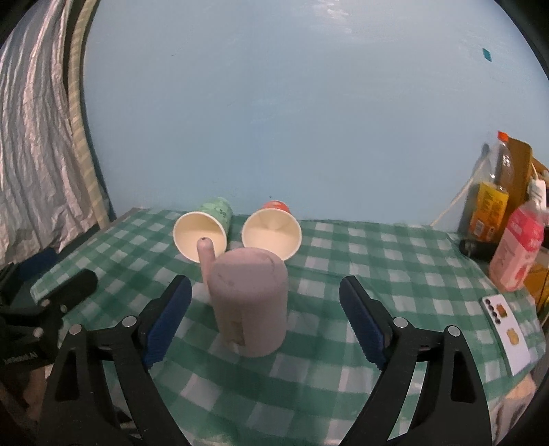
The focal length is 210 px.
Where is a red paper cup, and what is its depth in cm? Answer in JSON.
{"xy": [272, 233], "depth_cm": 36.1}
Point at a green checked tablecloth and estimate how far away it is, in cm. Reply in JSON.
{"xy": [377, 274], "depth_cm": 28.4}
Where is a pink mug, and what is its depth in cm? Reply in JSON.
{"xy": [249, 302], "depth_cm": 14.5}
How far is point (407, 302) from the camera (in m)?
0.227
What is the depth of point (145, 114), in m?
0.407
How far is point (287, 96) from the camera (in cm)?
33.9
